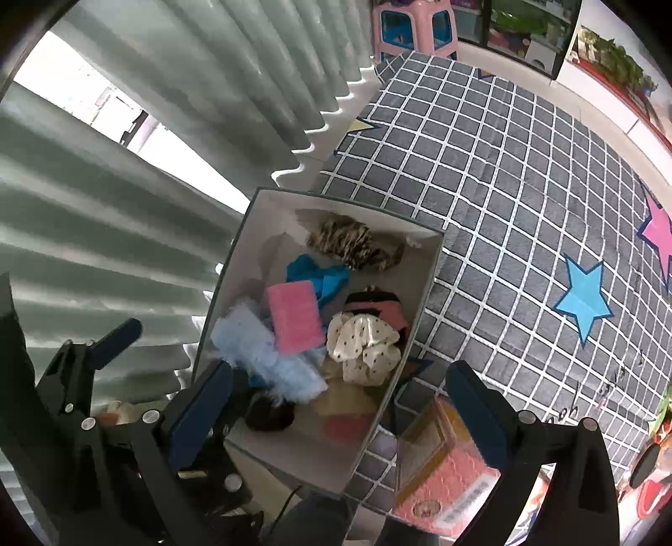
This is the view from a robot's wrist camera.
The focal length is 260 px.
[request] I want to know how far the surface at (316, 179) is from the camera.
[reply] around 0.351 meters
[request] Tell which is farther away: the surface at (513, 422) or the surface at (401, 359).
[reply] the surface at (401, 359)
[request] Looking at this photo, is the surface at (401, 179) or the surface at (168, 312) farther from where the picture was taken?
[reply] the surface at (168, 312)
[request] How far is the surface at (236, 342) from where the picture was taken?
[reply] around 0.240 meters
